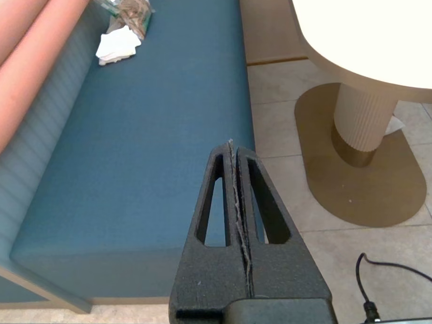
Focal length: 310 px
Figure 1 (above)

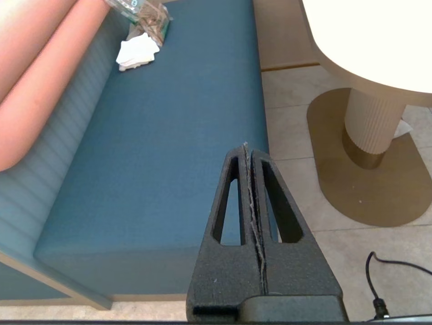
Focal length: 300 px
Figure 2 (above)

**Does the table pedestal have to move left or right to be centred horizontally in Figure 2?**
Left.

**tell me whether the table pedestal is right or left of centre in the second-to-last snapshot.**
Right.

